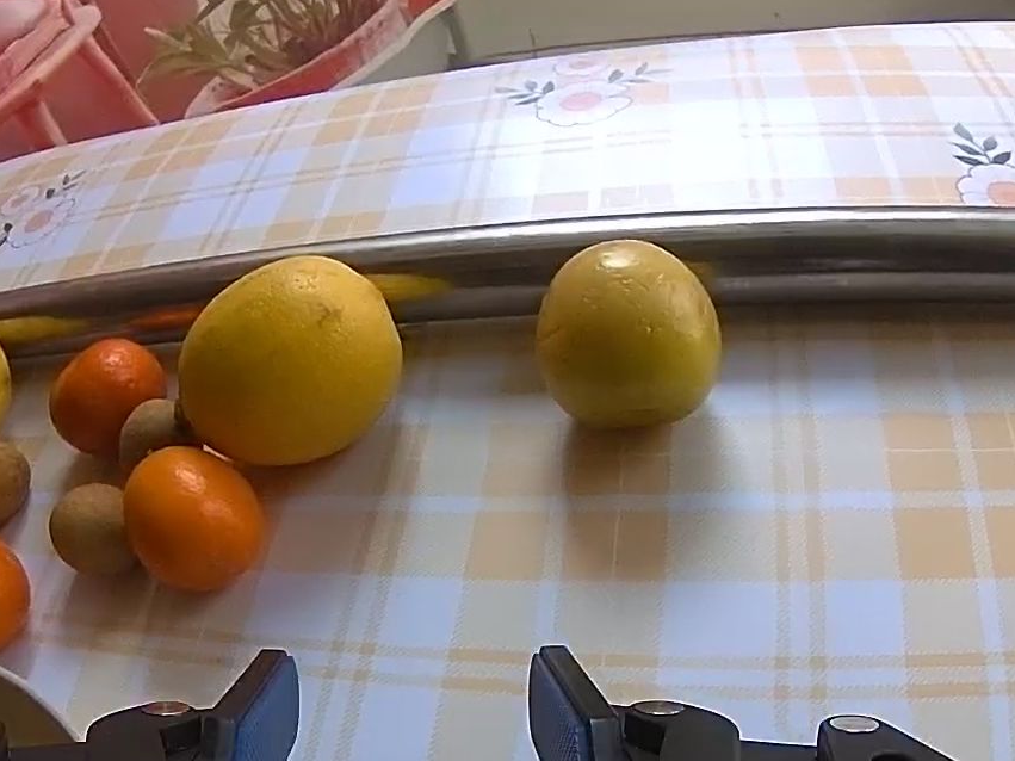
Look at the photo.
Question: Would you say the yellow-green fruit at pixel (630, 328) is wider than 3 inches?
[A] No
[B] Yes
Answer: A

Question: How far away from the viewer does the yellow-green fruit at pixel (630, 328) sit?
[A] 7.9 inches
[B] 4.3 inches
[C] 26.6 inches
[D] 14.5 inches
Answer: A

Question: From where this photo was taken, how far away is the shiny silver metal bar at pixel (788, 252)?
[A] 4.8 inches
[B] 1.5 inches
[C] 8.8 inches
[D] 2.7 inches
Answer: C

